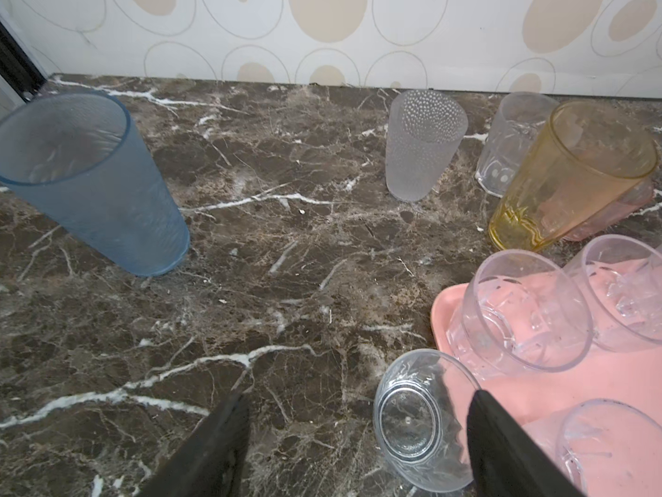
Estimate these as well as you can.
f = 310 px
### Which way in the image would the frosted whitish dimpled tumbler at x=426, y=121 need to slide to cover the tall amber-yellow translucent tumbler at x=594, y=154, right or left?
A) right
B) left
A

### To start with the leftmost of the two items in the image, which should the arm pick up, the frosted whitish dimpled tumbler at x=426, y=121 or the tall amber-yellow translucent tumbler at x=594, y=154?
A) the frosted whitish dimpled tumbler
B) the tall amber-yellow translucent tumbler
A

